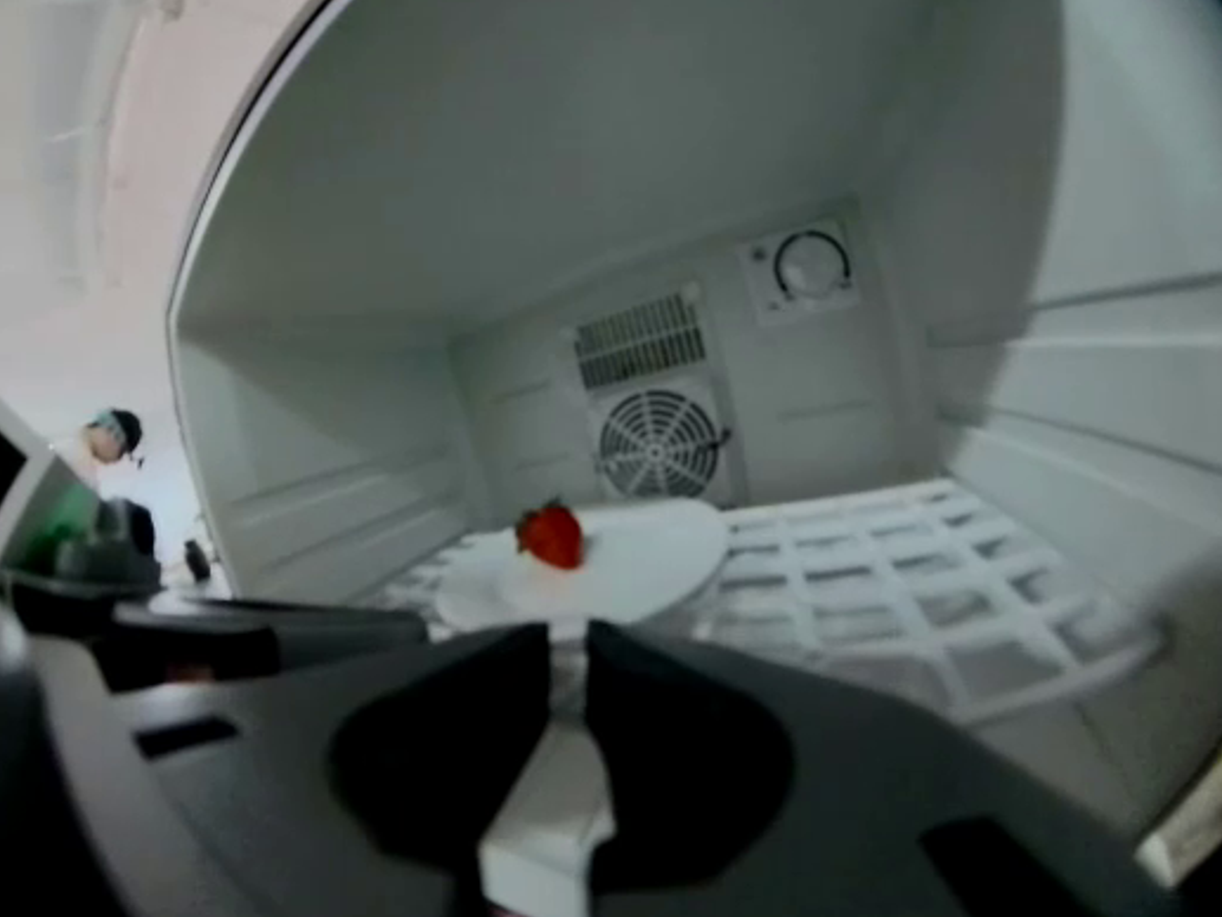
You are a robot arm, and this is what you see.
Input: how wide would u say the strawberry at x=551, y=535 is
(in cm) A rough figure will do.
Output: 3
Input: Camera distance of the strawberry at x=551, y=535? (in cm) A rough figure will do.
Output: 18
